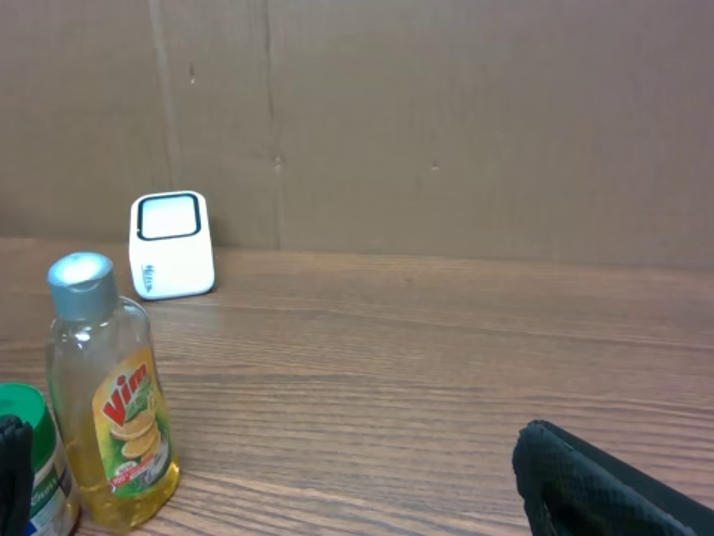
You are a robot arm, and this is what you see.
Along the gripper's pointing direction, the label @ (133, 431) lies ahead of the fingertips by 13.0 cm.
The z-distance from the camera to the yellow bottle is 25.0 cm.
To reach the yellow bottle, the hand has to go left.
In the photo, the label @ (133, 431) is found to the left of the gripper.
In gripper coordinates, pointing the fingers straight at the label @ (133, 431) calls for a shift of 8.5 cm to the left and 12.1 cm down.
